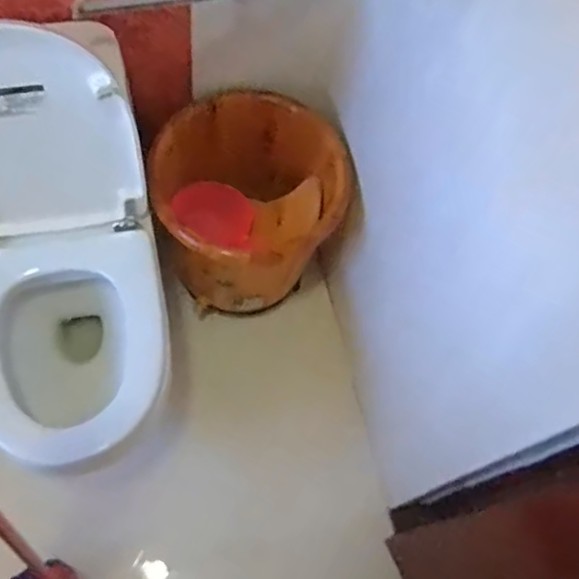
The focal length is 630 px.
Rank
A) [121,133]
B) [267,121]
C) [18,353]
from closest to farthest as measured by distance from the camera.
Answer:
[121,133]
[18,353]
[267,121]

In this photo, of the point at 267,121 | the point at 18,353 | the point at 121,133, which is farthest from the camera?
the point at 267,121

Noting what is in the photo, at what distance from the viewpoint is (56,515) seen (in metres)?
1.34

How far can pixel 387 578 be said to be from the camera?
1.30 meters

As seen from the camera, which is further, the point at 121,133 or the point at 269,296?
the point at 269,296

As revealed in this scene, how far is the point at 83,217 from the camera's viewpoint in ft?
3.65

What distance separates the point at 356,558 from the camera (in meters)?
1.34

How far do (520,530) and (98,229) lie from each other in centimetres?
87.7

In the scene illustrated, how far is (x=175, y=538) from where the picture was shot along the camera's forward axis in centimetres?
140.9

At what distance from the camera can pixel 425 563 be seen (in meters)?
1.22

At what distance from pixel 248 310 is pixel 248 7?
0.63 meters

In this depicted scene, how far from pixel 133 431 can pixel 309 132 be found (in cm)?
71.8

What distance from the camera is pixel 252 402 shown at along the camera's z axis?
4.846ft

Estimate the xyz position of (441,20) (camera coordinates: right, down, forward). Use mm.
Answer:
(201, -364, 895)

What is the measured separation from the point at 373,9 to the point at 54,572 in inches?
46.27

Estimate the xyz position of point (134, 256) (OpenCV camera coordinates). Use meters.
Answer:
(-0.276, -0.057, 1.095)

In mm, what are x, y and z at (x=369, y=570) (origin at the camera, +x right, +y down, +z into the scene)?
(160, 583, 1319)

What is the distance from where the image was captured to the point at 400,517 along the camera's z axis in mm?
1288

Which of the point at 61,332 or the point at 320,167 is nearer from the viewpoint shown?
the point at 61,332

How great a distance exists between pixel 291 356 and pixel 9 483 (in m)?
0.68

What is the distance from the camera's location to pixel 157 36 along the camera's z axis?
1.18 meters

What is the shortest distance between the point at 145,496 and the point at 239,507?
217mm

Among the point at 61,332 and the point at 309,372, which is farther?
the point at 309,372
